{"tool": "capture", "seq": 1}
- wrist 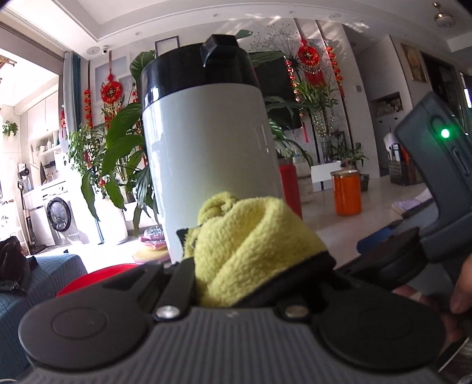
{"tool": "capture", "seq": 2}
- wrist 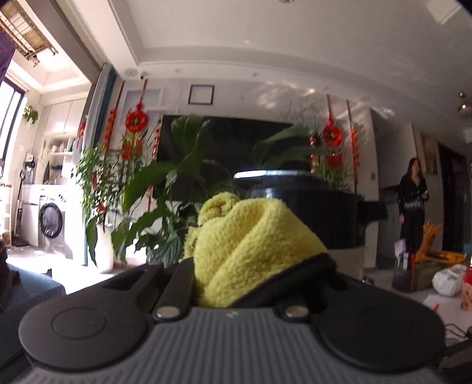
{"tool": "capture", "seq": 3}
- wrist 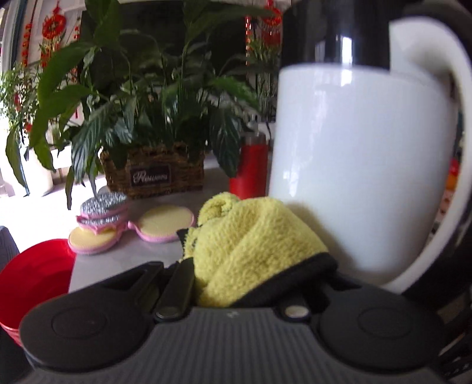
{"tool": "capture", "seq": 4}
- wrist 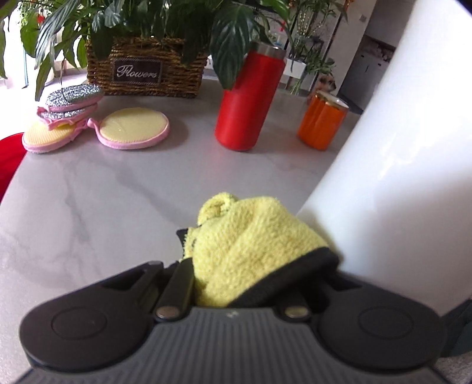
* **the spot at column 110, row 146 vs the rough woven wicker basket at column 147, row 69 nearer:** the spot at column 110, row 146
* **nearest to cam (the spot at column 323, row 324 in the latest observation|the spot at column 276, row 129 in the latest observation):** the spot at column 323, row 324 in the latest observation
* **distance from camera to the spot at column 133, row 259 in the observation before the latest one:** 0.3 m
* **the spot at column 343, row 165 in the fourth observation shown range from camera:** 0.1 m
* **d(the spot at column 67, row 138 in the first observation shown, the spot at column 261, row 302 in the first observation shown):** 3.2 m
